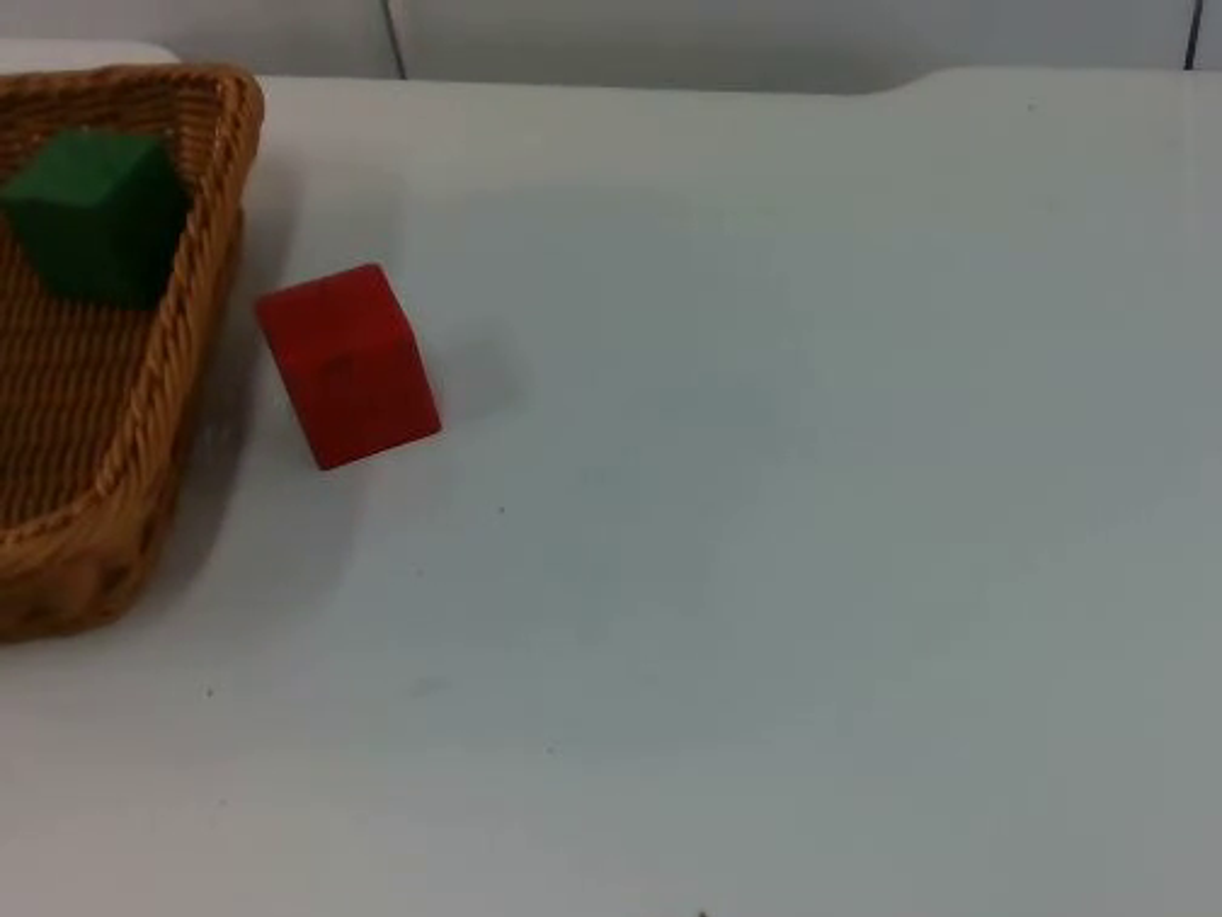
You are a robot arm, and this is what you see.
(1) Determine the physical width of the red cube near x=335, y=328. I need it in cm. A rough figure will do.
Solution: Around 5 centimeters, I'd say.
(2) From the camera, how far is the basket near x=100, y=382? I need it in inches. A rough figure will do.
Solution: 23 inches.
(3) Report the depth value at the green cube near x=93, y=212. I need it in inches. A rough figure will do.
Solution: Roughly 23 inches from the viewpoint.
